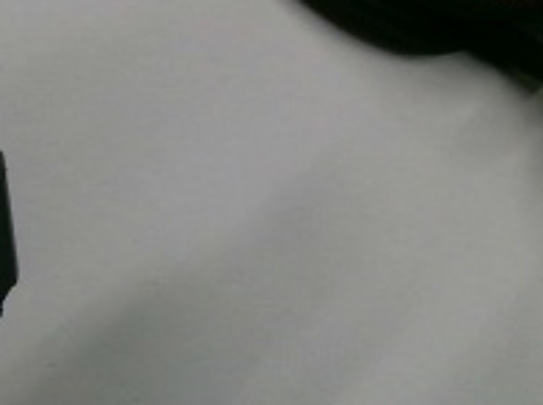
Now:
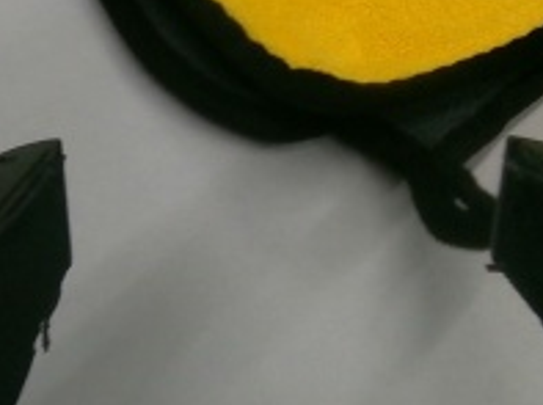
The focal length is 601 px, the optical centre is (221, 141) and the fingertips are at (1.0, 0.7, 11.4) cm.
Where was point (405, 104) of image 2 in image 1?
[539, 19]
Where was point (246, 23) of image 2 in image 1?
out of view
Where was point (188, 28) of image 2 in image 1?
out of view
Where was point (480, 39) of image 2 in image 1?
out of view
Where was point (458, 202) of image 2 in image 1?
out of view
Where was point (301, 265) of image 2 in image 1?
[453, 158]
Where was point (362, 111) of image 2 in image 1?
[505, 19]
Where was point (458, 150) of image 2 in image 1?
out of view
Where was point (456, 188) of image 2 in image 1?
out of view
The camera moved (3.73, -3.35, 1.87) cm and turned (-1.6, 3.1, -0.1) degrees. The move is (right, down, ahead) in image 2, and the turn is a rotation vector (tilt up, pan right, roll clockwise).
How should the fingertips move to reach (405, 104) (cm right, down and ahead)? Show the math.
Same point in image 1: (539, 19)
Lens distortion: small
With the camera's turn undone = (539, 19) rotated by (1.6, -3.1, 0.1) degrees = (500, 5)
Disparity in y = 5 - 104 = -99 px
Pixels from centre = 5 - 141 = -136 px
Depth = (focal length * move down - pixels from centre * move ahead) / disparity = (601 * (-3.35) - (-136) * 1.87) / (-99) = (-2013.35 - (-254.32)) / (-99) = -1759.03 / (-99) = 17.8 cm
Right of the camera = (x - centre x) * depth / focal length = (405 - 221) * 17.8 / 601 = 5.4 cm
Down from the camera = (y - centre y) * depth / focal length = (104 - 141) * 17.8 / 601 = -1.1 cm
From the fingertips = (right, down, depth) - fingertips = (5.4, -1.1, 17.8) - (1.0, 0.7, 11.4) = (4.4, -1.8, 6.4) cm
If I closed now, would that point be between the fingertips? no
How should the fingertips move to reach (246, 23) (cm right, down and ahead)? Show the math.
Same point in image 1: out of view, so can't triangulate
Depth ~ 17.9 cm
Right of the camera = (x - centre x) * depth / focal length = (246 - 221) * 17.9 / 601 = 0.7 cm
Down from the camera = (y - centre y) * depth / focal length = (23 - 141) * 17.9 / 601 = -3.5 cm
From the fingertips = (right, down, depth) - fingertips = (0.7, -3.5, 17.9) - (1.0, 0.7, 11.4) = (-0.3, -4.2, 6.5) cm
If I closed now, would that point be between the fingertips? no
